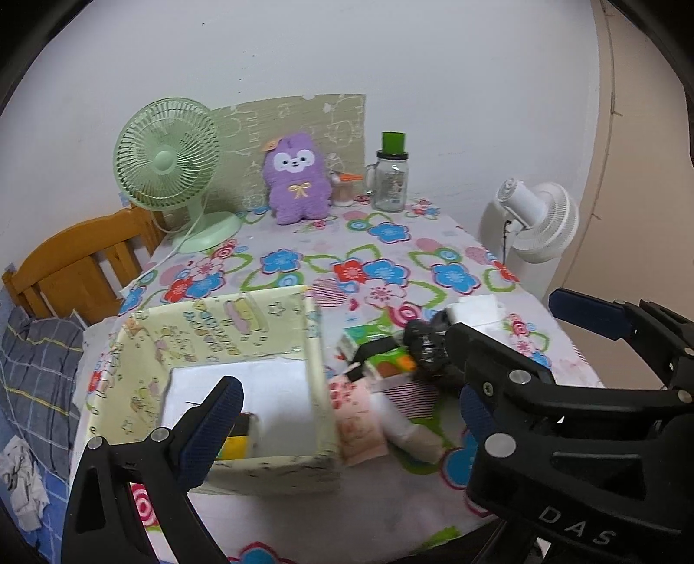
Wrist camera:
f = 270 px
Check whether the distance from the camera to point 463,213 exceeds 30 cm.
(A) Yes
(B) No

(A) Yes

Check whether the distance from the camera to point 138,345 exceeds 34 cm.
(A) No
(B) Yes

(A) No

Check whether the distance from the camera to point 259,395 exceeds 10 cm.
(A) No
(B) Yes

(B) Yes

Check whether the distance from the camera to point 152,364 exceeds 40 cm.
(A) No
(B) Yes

(A) No

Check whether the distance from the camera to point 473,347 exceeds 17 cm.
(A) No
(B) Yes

(A) No

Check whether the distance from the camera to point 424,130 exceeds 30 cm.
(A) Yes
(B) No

(A) Yes

